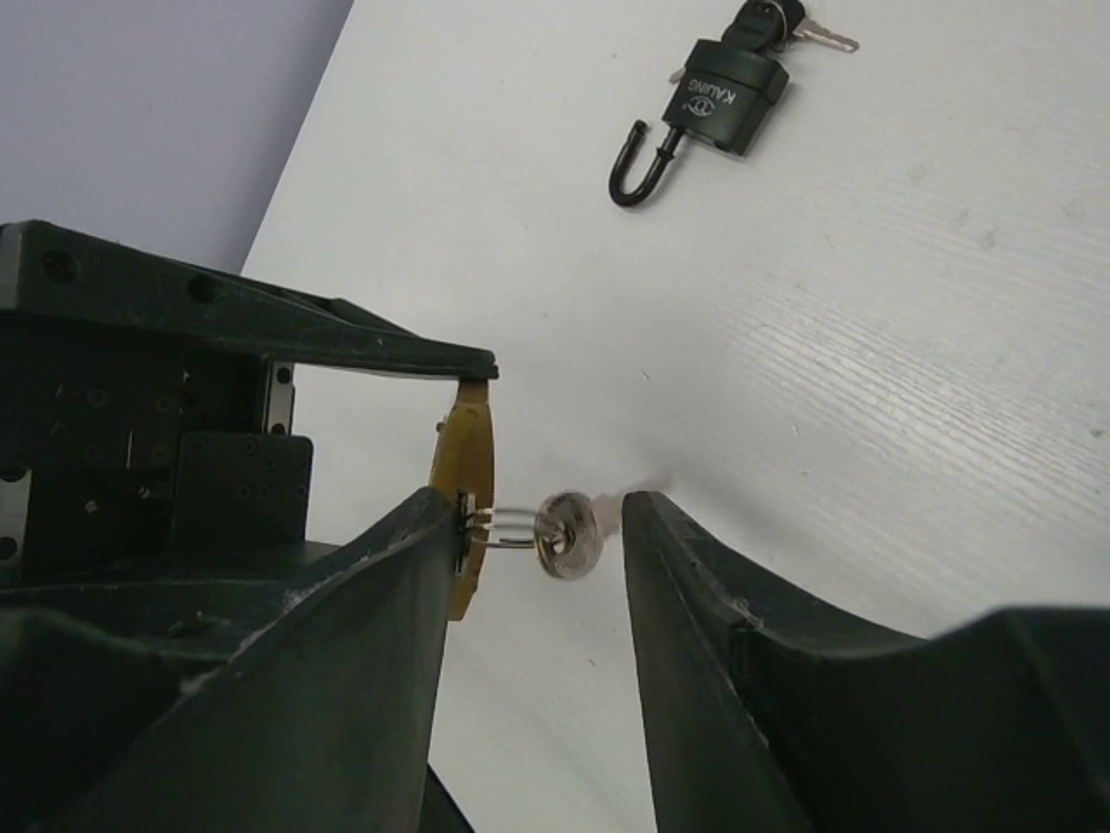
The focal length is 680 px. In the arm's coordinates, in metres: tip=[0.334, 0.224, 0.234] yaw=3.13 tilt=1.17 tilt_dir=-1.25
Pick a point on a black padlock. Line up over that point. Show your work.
Black padlock: pixel (720, 104)
Spot straight below the gripper: (831, 523)
Offset right in the picture ≈ -0.035 m
Offset up in the picture ≈ 0.224 m
Picture right, in the arm's axes = (cos(yaw), sin(yaw)) = (cos(3.13), sin(3.13)) = (-1.000, 0.012)
Picture up, in the arm's axes = (-sin(yaw), cos(yaw)) = (-0.012, -1.000)
Move = offset right × picture right + offset up × picture up = -0.035 × (-1.000, 0.012) + 0.224 × (-0.012, -1.000) = (0.032, -0.224) m
New position = tip + move = (0.334, 0.224) + (0.032, -0.224) = (0.366, 0.000) m
Length of the move = √(0.032² + (-0.224)²) = 0.226 m
Lined up already (within 0.02 m)? 0.226 ≥ 0.02, so no
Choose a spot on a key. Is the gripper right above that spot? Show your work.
Key: pixel (829, 37)
Spot straight below the gripper: (831, 523)
Offset right in the picture ≈ 0.019 m
Offset up in the picture ≈ 0.255 m
Picture right, in the arm's axes = (cos(yaw), sin(yaw)) = (cos(3.13), sin(3.13)) = (-1.000, 0.012)
Picture up, in the arm's axes = (-sin(yaw), cos(yaw)) = (-0.012, -1.000)
Move = offset right × picture right + offset up × picture up = 0.019 × (-1.000, 0.012) + 0.255 × (-0.012, -1.000) = (-0.022, -0.255) m
New position = tip + move = (0.334, 0.224) + (-0.022, -0.255) = (0.312, -0.031) m
Length of the move = √((-0.022)² + (-0.255)²) = 0.256 m
Lined up (within 0.02 m)? 0.256 ≥ 0.02, so no
